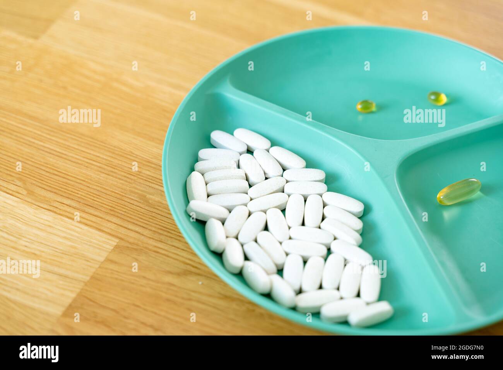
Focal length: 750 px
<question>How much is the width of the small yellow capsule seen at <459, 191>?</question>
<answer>0.9 centimetres</answer>
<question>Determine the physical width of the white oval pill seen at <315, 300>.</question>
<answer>0.9 centimetres</answer>
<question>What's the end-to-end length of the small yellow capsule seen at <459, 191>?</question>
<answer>2.2 centimetres</answer>
